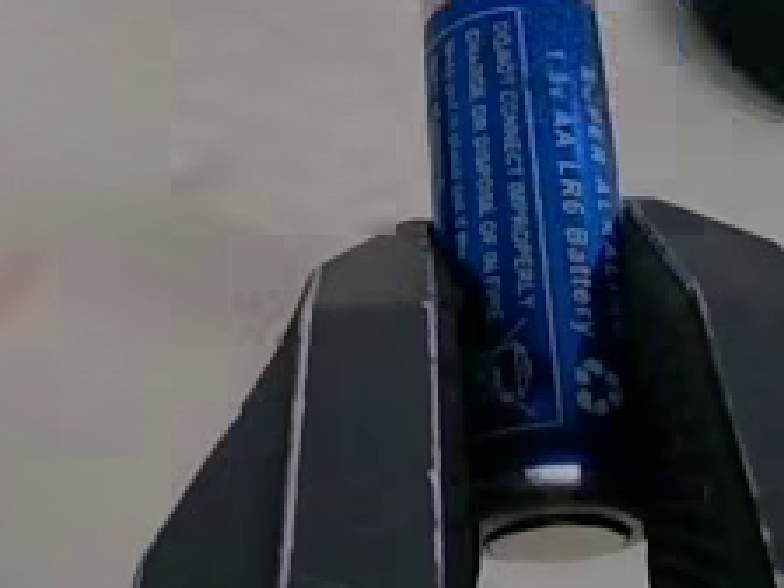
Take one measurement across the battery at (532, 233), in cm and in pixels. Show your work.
True size ≈ 1.2 cm
Edges: (440, 238), (618, 229)
Size in pixels = sqrt((618 - 440)^2 + (238 - 229)^2) = 178 px
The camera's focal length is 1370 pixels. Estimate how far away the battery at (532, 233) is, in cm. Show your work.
Distance = focal length * true size / size in pixels = 1370 * 1.2 / 178 = 9.2 cm
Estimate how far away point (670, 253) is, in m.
0.084
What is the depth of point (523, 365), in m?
0.086
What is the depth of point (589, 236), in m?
0.092
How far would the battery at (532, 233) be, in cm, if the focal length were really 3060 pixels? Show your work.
Distance = focal length * true size / size in pixels = 3060 * 1.2 / 178 = 20.6 cm
